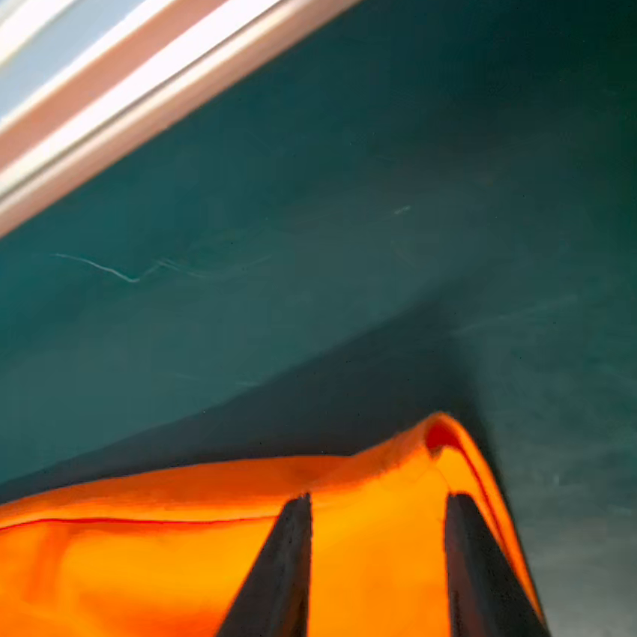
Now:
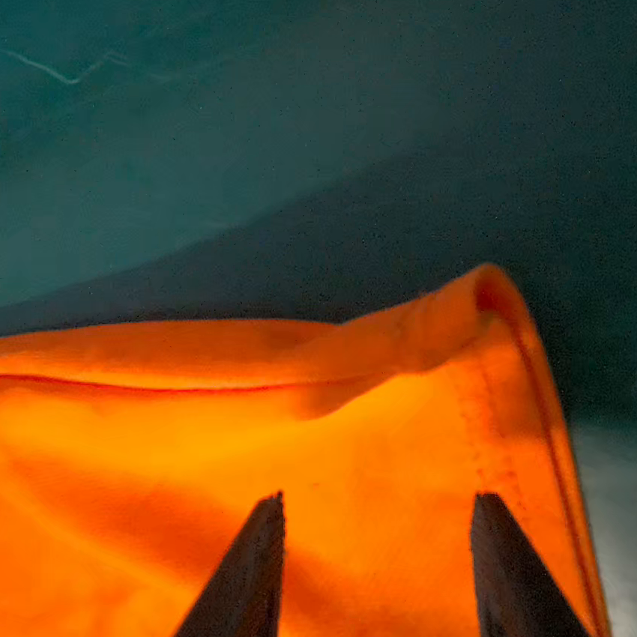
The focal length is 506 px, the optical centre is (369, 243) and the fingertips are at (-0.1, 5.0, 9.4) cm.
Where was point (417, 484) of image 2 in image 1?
[411, 579]
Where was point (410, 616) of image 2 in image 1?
out of view
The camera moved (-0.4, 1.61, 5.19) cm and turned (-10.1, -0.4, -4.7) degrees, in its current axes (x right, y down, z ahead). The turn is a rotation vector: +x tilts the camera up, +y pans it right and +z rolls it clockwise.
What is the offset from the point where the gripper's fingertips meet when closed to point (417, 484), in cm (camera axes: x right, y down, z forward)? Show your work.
Same point in image 1: (411, 579)
Lens distortion: small
Without the rotation = (411, 579) rotated by (10.1, 0.4, 4.7) degrees = (389, 465)
Disparity in x = 389 − 417 = -28 px
Pixels from centre = 389 − 369 = 20 px
Depth = (focal length × move right − pixels from centre × move ahead) / disparity = (506 × (-0.4) − 20 × 5.19) / (-28) = (-202.4 − 103.8) / (-28) = -306.2 / (-28) = 10.9 cm
Right of the camera ≈ 1.1 cm
Down from the camera ≈ 4.9 cm
From the fingertips = (right, down, depth) − fingertips = (1.1, 4.9, 10.9) − (-0.1, 5.0, 9.4) = (1.2, -0.1, 1.5) cm
Between the fingers? maybe
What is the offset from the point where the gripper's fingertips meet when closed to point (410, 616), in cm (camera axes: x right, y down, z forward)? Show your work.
Same point in image 1: out of view, so can't triangulate
Depth by eye ≈ 12.3 cm
Right of the camera ≈ 1.0 cm
Down from the camera ≈ 8.5 cm
From the fingertips = (right, down, depth) − fingertips = (1.0, 8.5, 12.3) − (-0.1, 5.0, 9.4) = (1.1, 3.5, 2.9) cm
Between the fingers? no
